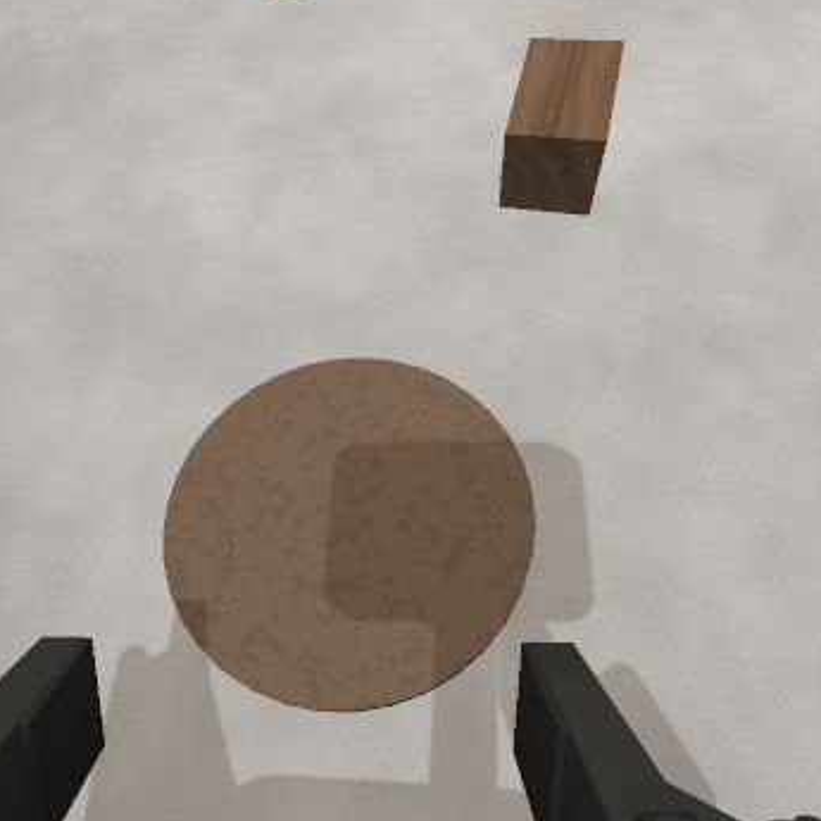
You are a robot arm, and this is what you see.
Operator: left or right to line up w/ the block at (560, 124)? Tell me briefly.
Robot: Measured against the claw, the block at (560, 124) lies right.
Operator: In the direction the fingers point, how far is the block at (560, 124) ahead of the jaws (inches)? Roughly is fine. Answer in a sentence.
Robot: Along where the gripper points, the separation between its tips and the block at (560, 124) is 5 in.
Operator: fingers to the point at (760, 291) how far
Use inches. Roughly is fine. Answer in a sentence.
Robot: The separation between the fingertips and the point at (760, 291) measures 7 in.
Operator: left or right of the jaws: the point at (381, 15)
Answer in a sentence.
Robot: Horizontally, the point at (381, 15) is offset from the gripper to the right.
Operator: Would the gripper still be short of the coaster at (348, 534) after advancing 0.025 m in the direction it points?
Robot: Yes
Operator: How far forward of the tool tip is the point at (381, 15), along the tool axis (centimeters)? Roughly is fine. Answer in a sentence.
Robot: The approach-axis offset between the TCP and the point at (381, 15) is 23 cm.
